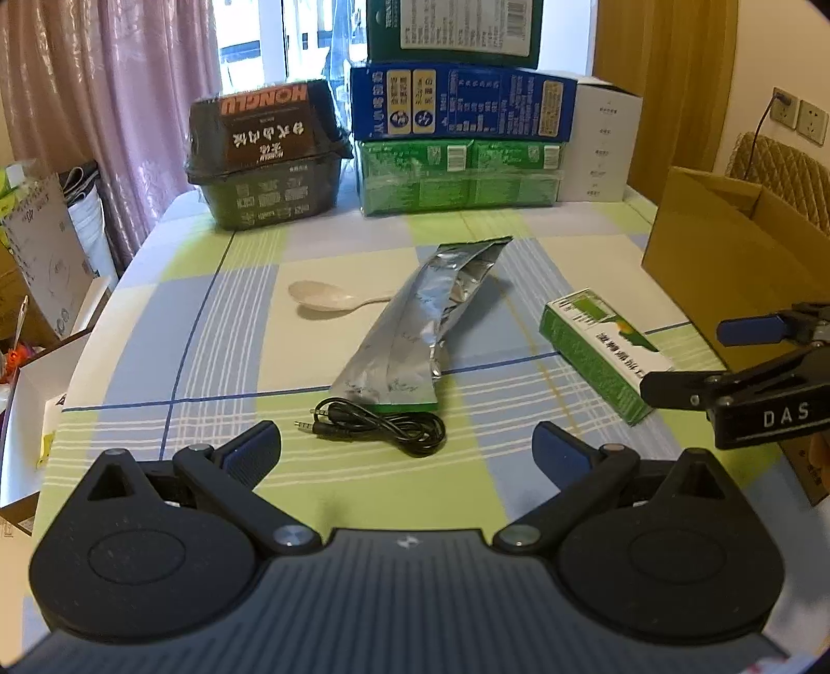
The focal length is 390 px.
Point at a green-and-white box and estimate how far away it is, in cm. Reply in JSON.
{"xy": [596, 347], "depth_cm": 25.8}
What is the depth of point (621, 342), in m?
0.262
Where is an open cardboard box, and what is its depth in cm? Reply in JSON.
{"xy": [727, 243], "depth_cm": 25.5}
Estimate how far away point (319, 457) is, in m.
0.230
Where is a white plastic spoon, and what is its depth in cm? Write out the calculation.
Position in the image: (332, 300)
Edges: (287, 292), (373, 303)
Size in the image = sqrt((373 - 287)**2 + (303 - 292)**2) = 87 px
Real size ~ 7.6 cm
Distance = focal length * real size / size in the image = 390 * 7.6 / 87 = 34.1 cm
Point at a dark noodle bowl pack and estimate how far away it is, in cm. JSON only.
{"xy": [270, 160], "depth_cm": 38.3}
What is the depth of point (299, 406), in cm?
26.0
